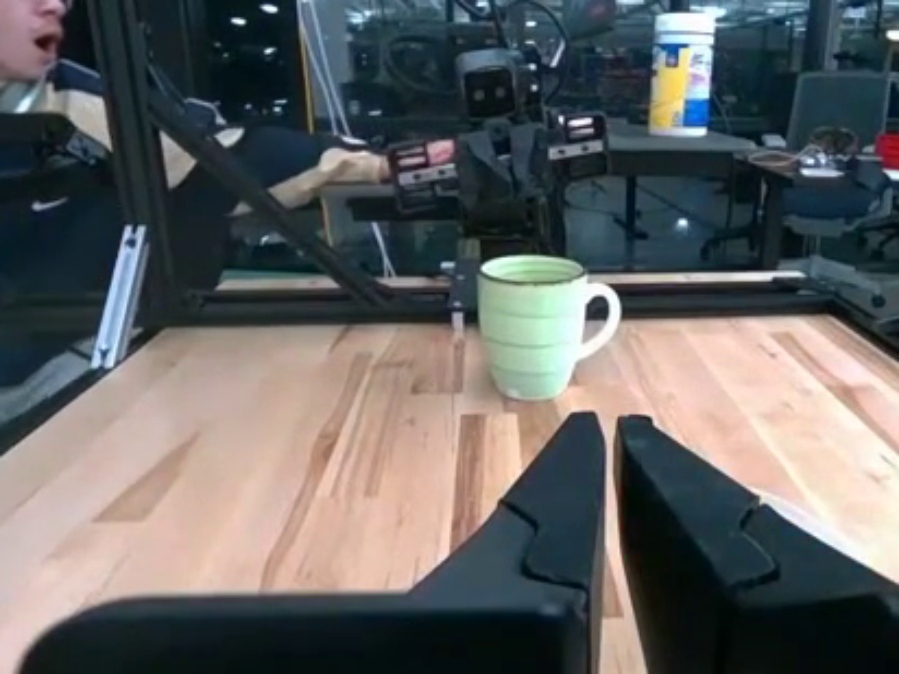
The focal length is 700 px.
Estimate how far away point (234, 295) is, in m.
0.807
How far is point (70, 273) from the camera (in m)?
0.840
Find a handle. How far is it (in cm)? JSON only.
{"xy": [596, 341], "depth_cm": 61.2}
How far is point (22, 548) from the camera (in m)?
0.385
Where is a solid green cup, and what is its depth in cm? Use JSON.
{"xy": [540, 289], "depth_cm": 53.6}
